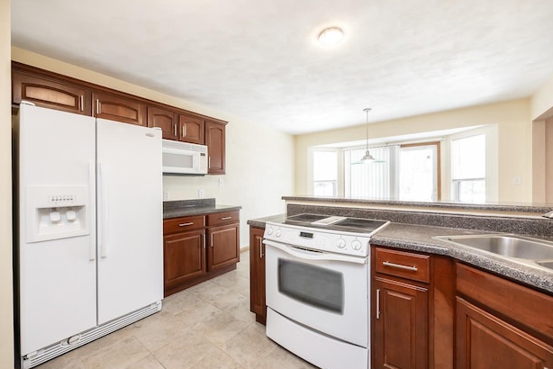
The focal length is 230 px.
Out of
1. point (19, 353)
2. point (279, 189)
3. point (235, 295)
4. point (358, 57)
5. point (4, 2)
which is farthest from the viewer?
point (279, 189)

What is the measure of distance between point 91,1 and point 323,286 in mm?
2373

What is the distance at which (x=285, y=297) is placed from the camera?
1704 millimetres

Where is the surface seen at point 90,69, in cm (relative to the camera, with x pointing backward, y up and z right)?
(-238, 118, -191)

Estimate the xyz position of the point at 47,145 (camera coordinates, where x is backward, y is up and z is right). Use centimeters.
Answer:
(-159, 27, -158)

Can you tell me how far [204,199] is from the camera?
3.53m

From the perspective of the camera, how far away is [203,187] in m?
3.54

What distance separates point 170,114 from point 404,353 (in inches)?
119

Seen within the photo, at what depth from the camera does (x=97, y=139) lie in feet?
5.99

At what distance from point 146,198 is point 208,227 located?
3.01 ft

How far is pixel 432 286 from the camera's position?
1.25 m

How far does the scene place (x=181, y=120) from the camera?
2.88 m

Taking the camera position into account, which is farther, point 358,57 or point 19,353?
point 358,57

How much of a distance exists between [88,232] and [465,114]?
507cm

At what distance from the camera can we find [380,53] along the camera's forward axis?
7.00ft

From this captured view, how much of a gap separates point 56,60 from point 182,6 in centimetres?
160

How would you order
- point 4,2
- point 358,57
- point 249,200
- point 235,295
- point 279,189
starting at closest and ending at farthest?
point 4,2
point 358,57
point 235,295
point 249,200
point 279,189

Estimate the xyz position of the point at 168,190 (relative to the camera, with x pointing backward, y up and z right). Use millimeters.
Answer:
(-3072, -76, -1420)

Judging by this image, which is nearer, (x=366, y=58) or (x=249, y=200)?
(x=366, y=58)

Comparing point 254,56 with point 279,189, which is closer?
point 254,56

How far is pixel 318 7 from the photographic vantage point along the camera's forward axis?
156cm

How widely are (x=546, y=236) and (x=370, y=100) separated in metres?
2.49

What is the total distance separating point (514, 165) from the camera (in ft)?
11.2
